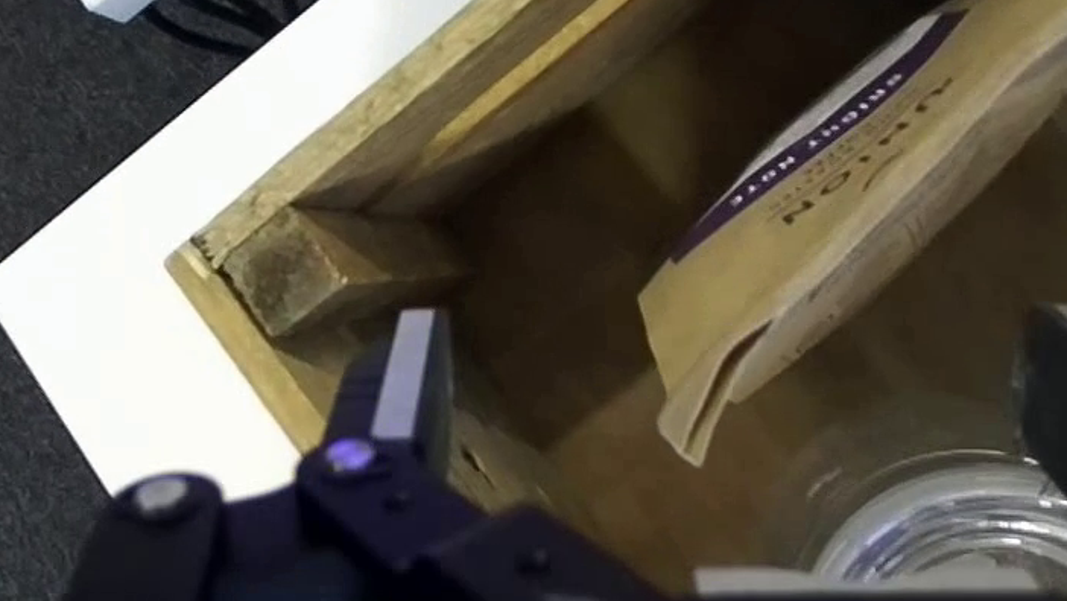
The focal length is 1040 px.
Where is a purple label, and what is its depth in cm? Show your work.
Pixel: (804, 152)
Edges: (672, 258), (964, 15)
Size in the image = sqrt((964 - 672)**2 + (258 - 15)**2) = 380 px
Real size ~ 9.3 cm
Distance = focal length * real size / size in the image = 1040 * 9.3 / 380 = 25.5 cm
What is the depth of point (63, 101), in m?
1.25
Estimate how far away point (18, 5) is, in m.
1.27
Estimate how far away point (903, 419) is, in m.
0.34
